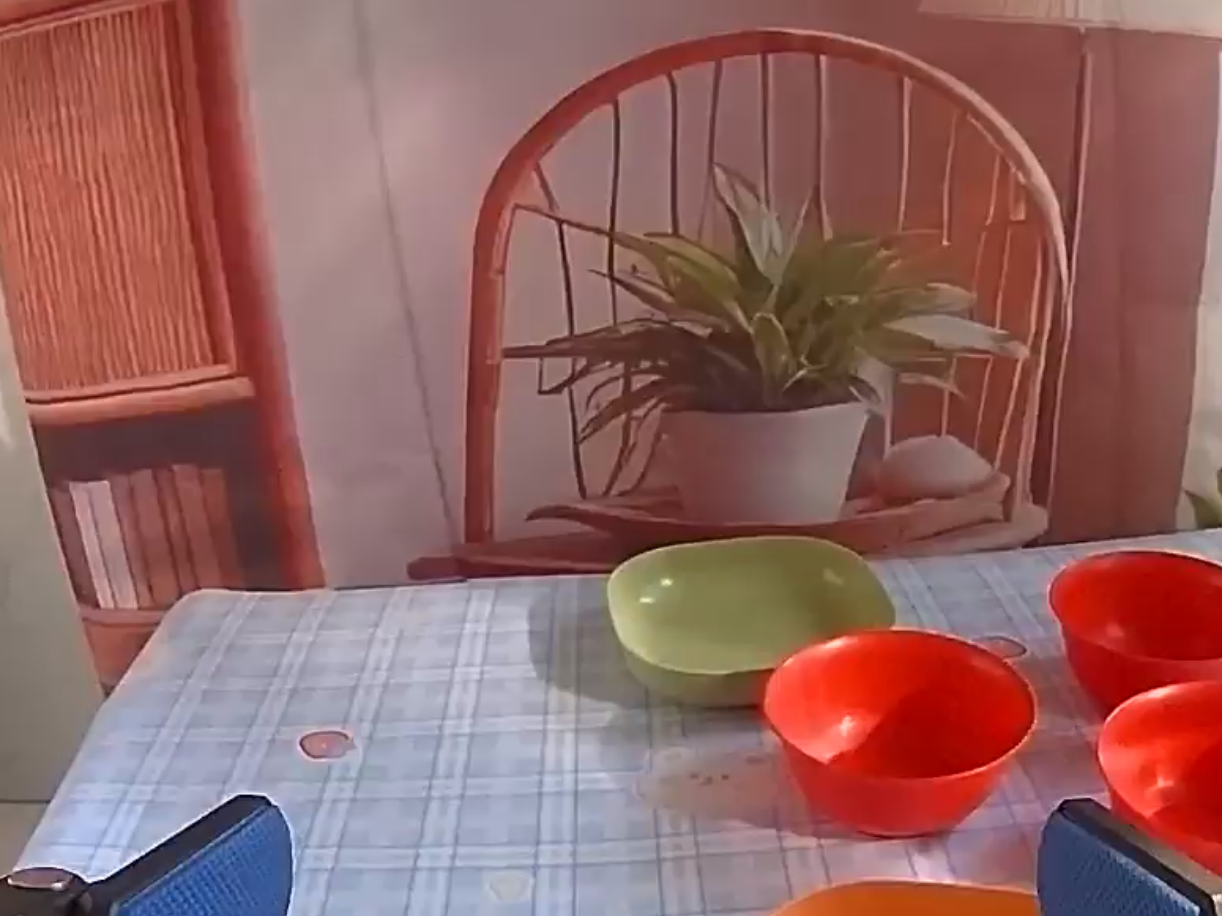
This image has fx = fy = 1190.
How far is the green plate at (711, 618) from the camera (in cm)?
63.2
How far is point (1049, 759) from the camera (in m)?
0.521
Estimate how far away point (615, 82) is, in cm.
69.1
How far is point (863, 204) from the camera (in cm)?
73.4
